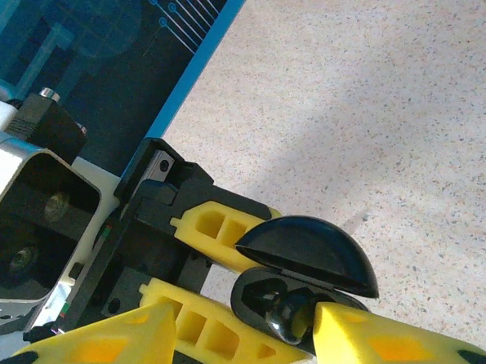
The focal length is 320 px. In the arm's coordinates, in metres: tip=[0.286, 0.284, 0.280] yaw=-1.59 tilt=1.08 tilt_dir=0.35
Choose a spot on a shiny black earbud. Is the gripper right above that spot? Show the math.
Shiny black earbud: at (285, 320)
Going straight down, the gripper lands at: (264, 322)
Gap right in the image ≈ 0.011 m
Gap up in the image ≈ -0.001 m
Image right, in the arm's axes = (cos(yaw), sin(yaw)) = (cos(-1.59), sin(-1.59)) = (-0.019, -1.000)
Image up, in the arm's axes = (-sin(yaw), cos(yaw)) = (1.000, -0.019)
Move = gap right * image right + gap up * image up = 0.011 * (-0.019, -1.000) + (-0.001) * (1.000, -0.019) = (-0.001, -0.011) m
Goal = tip + move = (0.286, 0.284) + (-0.001, -0.011) = (0.285, 0.273) m
Distance to move = sqrt((-0.001)^2 + (-0.011)^2) = 0.011 m
Lined up (within 0.02 m)? 0.011 < 0.02, so yes
